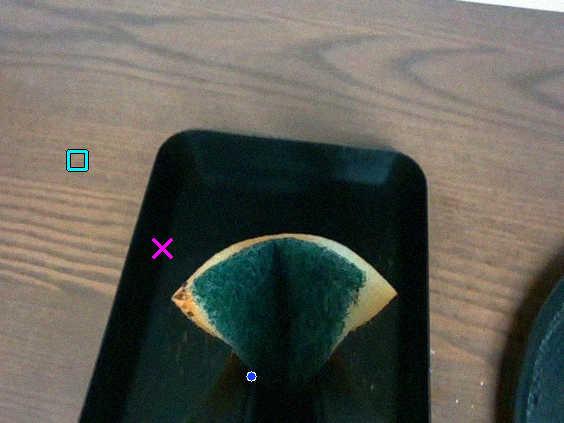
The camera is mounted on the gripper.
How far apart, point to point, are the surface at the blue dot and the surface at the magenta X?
0.224m
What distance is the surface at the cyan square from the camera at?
0.310m
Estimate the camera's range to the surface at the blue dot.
0.068m
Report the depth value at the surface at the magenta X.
0.277m
